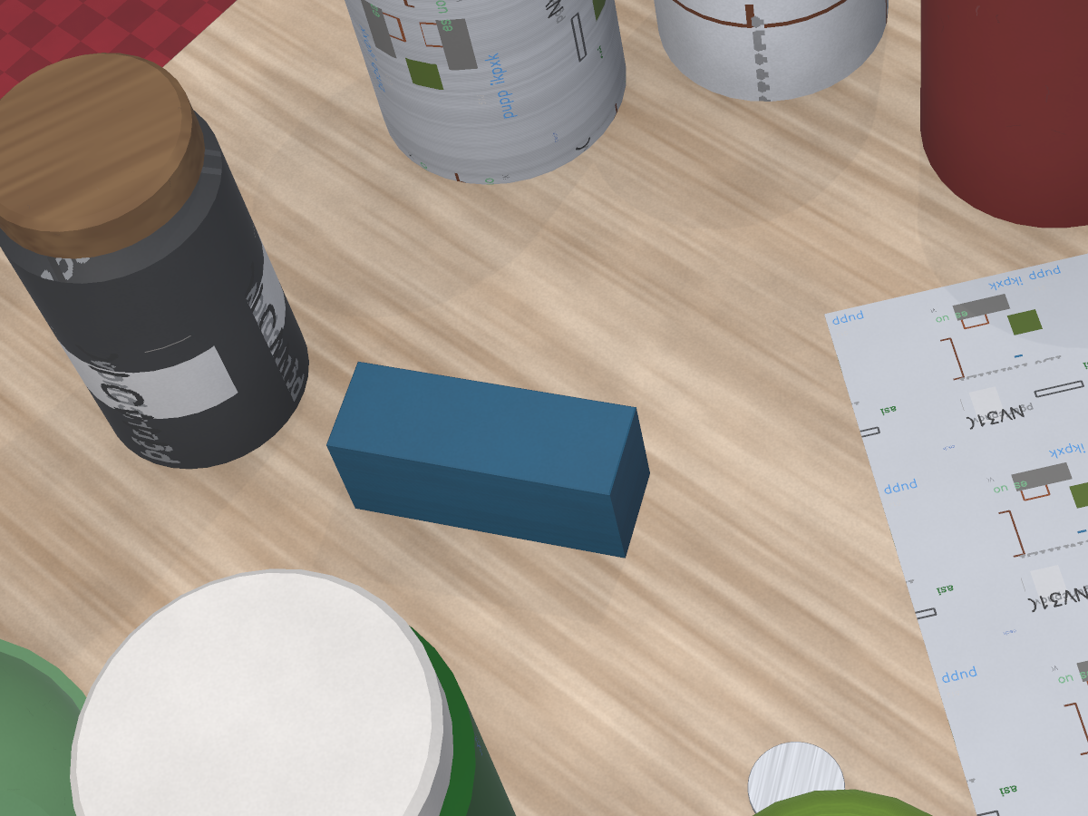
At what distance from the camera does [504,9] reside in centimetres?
57.0

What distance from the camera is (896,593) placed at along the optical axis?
0.548m

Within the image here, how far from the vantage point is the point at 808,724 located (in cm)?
53.2

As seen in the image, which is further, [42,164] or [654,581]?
[654,581]

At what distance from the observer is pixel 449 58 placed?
583mm

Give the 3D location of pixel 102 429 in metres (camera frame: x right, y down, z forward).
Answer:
(-0.128, 0.006, 0.612)

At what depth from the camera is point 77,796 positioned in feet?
1.390

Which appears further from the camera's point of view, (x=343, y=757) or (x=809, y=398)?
(x=809, y=398)

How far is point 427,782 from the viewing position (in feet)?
1.362

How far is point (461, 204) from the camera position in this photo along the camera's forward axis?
0.636 metres

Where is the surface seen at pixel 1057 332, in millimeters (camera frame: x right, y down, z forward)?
(141, -21, 582)

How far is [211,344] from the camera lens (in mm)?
551

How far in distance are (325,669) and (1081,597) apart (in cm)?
21.2

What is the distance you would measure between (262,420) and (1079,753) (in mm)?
235

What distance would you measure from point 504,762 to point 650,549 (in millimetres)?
70

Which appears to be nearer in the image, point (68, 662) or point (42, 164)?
point (42, 164)

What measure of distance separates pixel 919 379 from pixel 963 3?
0.103m
